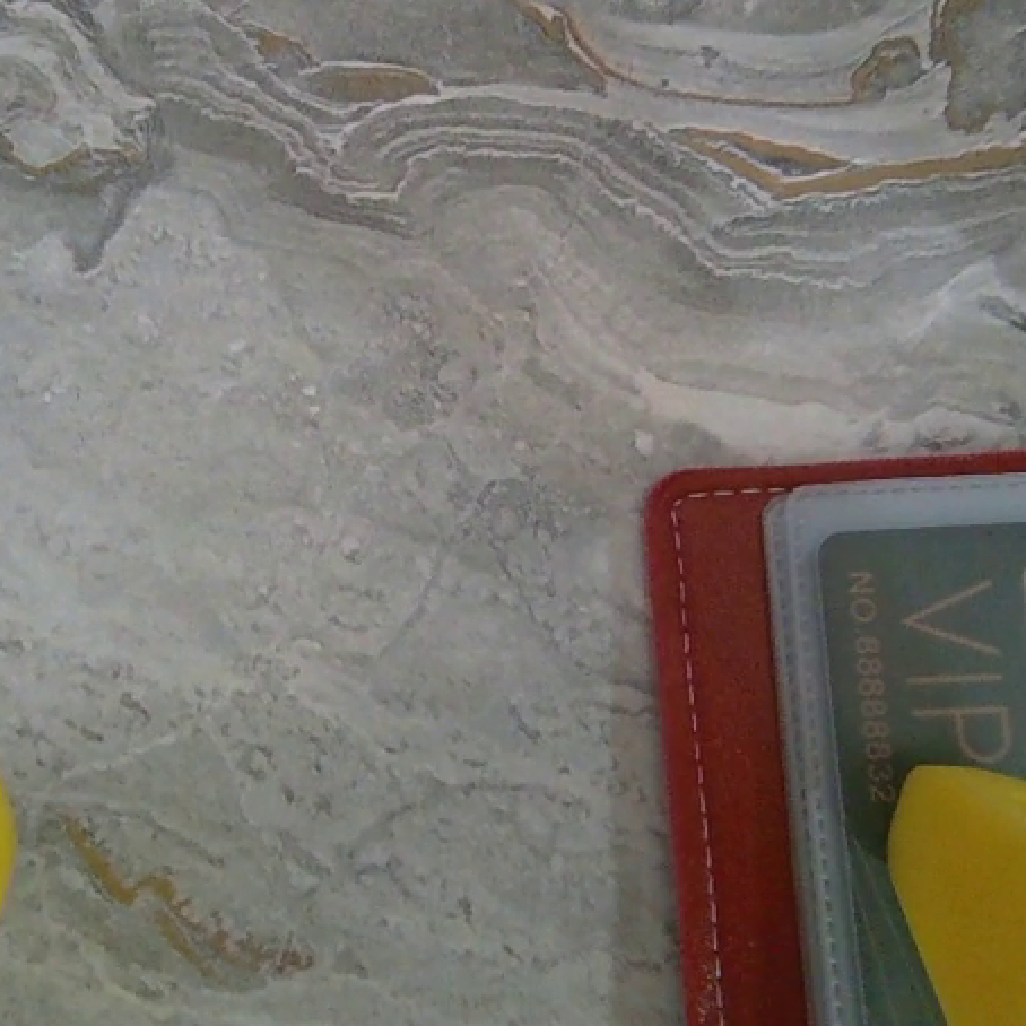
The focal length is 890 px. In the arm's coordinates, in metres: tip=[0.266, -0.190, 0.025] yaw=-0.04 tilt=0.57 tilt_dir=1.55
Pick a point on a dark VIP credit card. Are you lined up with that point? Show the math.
Dark VIP credit card: at (986, 642)
Spot straight below the gripper: (451, 794)
Gap right in the picture ≈ 0.058 m
Gap up in the picture ≈ 0.018 m
Picture right, in the arm's axes = (cos(yaw), sin(yaw)) = (cos(-0.04), sin(-0.04)) = (0.999, -0.040)
Picture up, in the arm's axes = (-sin(yaw), cos(yaw)) = (0.040, 0.999)
Move = gap right · picture right + gap up · picture up = 0.058 · (0.999, -0.040) + 0.018 · (0.040, 0.999) = (0.059, 0.016) m
Goal = tip + move = (0.266, -0.190) + (0.059, 0.016) = (0.325, -0.174) m
Distance to move = √(0.059² + 0.016²) = 0.061 m
Lined up (within 0.02 m)? 0.061 ≥ 0.02, so no
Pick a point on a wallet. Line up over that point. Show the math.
Wallet: at (740, 945)
Spot straight below the gripper: (451, 794)
Gap right in the picture ≈ 0.033 m
Gap up in the picture ≈ -0.017 m
Picture right, in the arm's axes = (cos(yaw), sin(yaw)) = (cos(-0.04), sin(-0.04)) = (0.999, -0.040)
Picture up, in the arm's axes = (-sin(yaw), cos(yaw)) = (0.040, 0.999)
Move = gap right · picture right + gap up · picture up = 0.033 · (0.999, -0.040) + (-0.017) · (0.040, 0.999) = (0.032, -0.018) m
Goal = tip + move = (0.266, -0.190) + (0.032, -0.018) = (0.298, -0.208) m
Distance to move = √(0.032² + (-0.018)²) = 0.037 m
Lined up before moving (within 0.02 m)? 0.037 ≥ 0.02, so no
